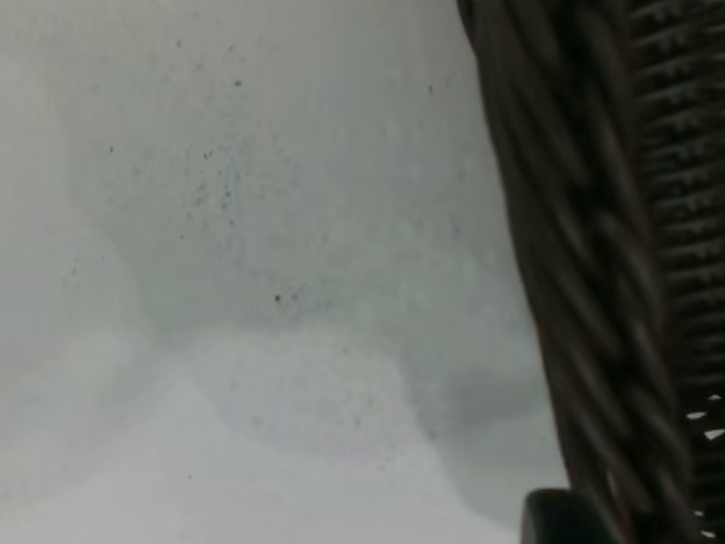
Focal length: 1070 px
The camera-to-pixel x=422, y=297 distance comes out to 24.6 cm.
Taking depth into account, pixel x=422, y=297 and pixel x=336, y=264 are 2.2 cm apart.
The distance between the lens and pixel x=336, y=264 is 23.9 cm.
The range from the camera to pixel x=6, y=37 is 20.9 cm.
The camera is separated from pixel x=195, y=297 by 23.4 cm.
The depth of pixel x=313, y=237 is 23.6 cm.
